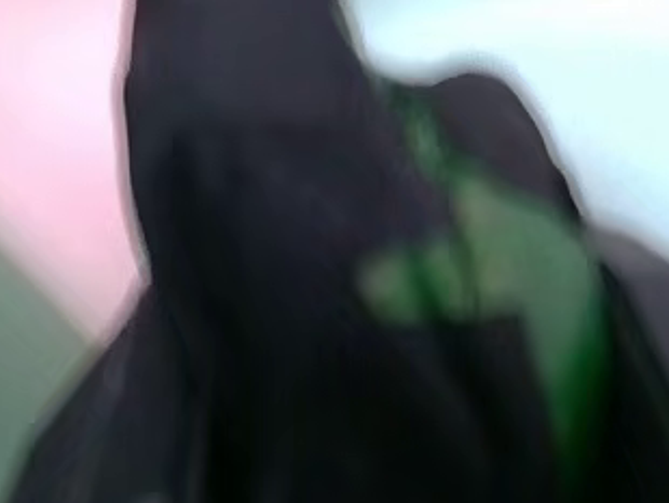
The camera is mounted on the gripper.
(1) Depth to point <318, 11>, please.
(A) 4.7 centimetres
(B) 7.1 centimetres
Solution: (B) 7.1 centimetres
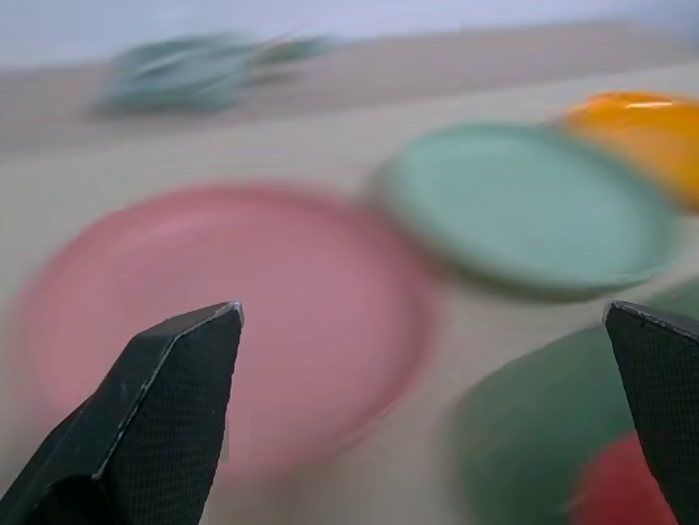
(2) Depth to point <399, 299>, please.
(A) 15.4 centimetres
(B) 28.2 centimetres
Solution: (B) 28.2 centimetres
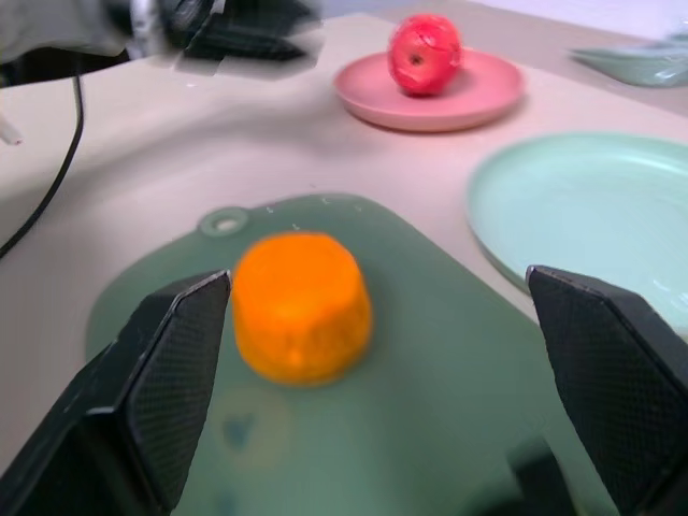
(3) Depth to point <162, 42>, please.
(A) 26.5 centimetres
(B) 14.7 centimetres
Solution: (A) 26.5 centimetres
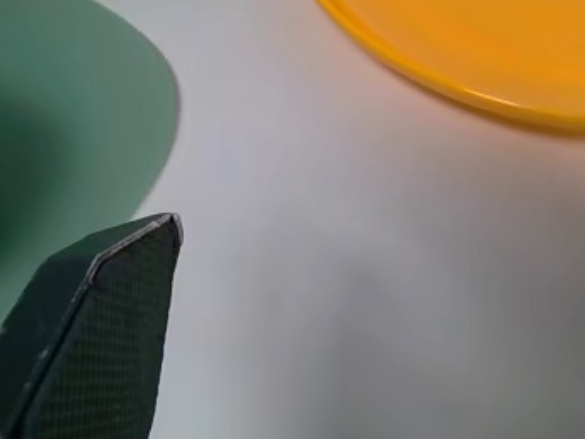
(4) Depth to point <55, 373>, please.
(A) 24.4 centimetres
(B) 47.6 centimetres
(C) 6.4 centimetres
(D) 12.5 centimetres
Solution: (C) 6.4 centimetres
